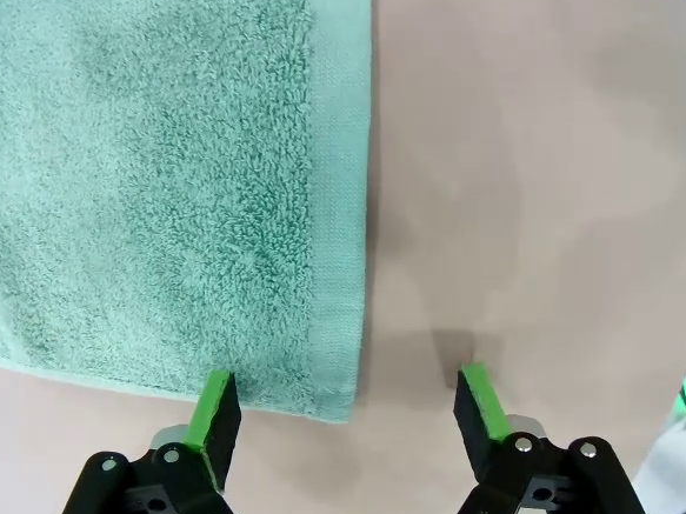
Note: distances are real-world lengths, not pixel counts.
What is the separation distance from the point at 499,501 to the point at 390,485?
4.25 inches

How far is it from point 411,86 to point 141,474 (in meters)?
0.127

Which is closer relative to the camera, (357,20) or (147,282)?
(357,20)

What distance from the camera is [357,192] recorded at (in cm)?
12.7

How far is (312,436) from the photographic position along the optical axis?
16.3 centimetres

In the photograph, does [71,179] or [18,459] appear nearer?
[71,179]

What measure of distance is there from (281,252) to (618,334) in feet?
0.425

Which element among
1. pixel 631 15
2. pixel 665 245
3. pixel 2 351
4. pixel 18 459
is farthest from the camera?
pixel 18 459

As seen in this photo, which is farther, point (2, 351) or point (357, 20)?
point (2, 351)

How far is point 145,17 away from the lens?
0.359 ft

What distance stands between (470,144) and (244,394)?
4.72 inches

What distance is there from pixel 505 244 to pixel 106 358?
6.25 inches

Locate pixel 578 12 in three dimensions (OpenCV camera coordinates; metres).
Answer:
(0.072, -0.076, 0.102)

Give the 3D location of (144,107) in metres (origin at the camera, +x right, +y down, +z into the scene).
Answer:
(-0.063, -0.047, 0.120)

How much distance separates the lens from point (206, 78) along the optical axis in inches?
4.57

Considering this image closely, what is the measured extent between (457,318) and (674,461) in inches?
14.22

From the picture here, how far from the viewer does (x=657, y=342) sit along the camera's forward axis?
14.0 cm

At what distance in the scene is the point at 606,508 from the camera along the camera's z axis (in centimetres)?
6.7

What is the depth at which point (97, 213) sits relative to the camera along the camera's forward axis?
13.4 centimetres

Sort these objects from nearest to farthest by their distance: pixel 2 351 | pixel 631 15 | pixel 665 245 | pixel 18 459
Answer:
1. pixel 631 15
2. pixel 665 245
3. pixel 2 351
4. pixel 18 459

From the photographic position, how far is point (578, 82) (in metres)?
0.110

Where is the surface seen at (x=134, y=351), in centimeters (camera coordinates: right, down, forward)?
(-8.2, 3.7, 15.3)

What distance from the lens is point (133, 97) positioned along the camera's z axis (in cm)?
11.9
